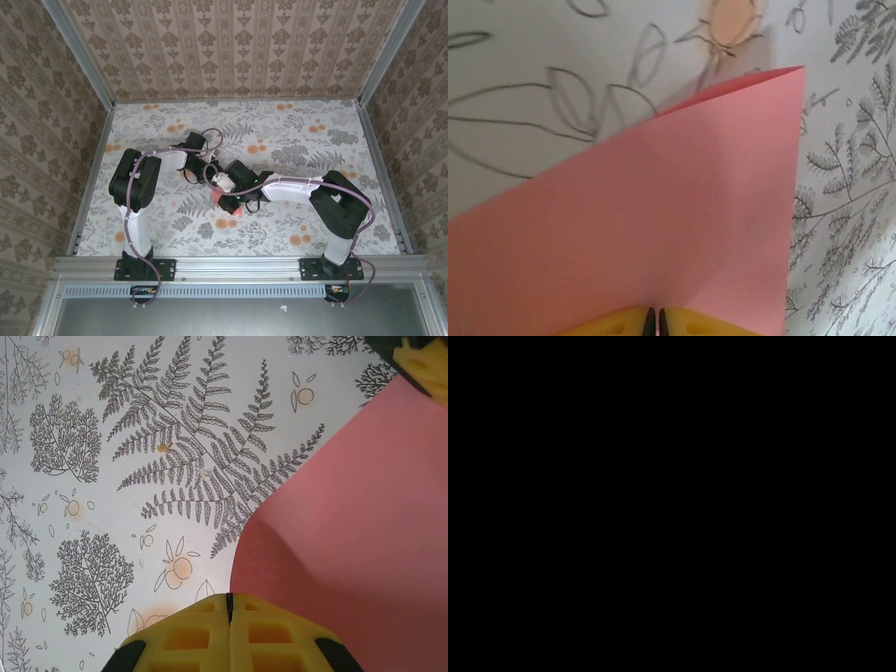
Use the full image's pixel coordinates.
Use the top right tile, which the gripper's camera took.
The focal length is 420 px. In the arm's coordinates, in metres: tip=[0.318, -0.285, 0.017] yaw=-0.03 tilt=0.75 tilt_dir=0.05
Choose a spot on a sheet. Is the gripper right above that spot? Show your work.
Sheet: pixel (655, 203)
Where the gripper would land: (650, 320)
Offset right in the image ≈ 0.000 m
Offset up in the image ≈ 0.030 m
Image right, in the arm's axes = (cos(yaw), sin(yaw)) = (cos(-0.03), sin(-0.03)) = (1.000, -0.030)
Image up, in the arm's axes = (-sin(yaw), cos(yaw)) = (0.030, 1.000)
Move = offset right * image right + offset up * image up = 0.000 * (1.000, -0.030) + 0.030 * (0.030, 1.000) = (0.001, 0.030) m
Target = tip + move = (0.318, -0.285) + (0.001, 0.030) = (0.319, -0.255) m
Length of the move = sqrt(0.001^2 + 0.030^2) = 0.030 m
Lined up (within 0.02 m)? 0.030 >= 0.02, so no
